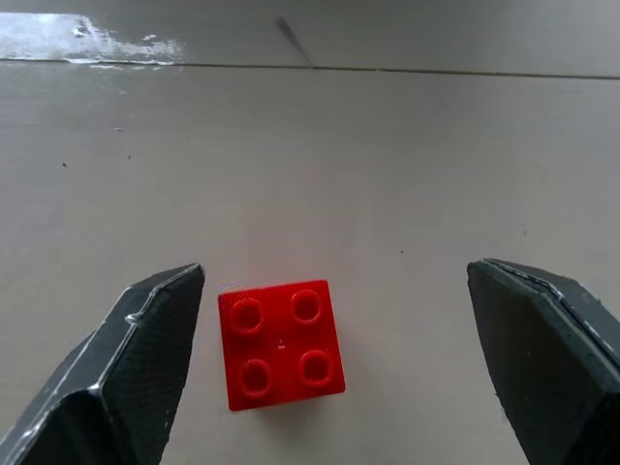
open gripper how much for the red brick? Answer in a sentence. Edge to edge, the red brick spans 2.9 centimeters.
